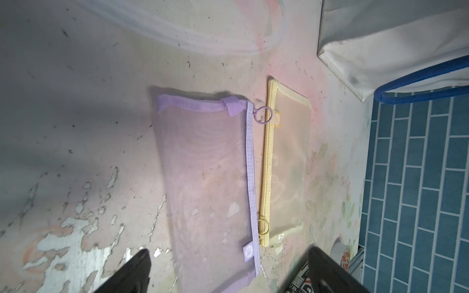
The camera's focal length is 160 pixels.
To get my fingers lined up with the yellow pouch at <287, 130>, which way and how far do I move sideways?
For the yellow pouch at <287, 130>: 9.5 cm right.
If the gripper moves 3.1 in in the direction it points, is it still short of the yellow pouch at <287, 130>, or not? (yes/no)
Yes.
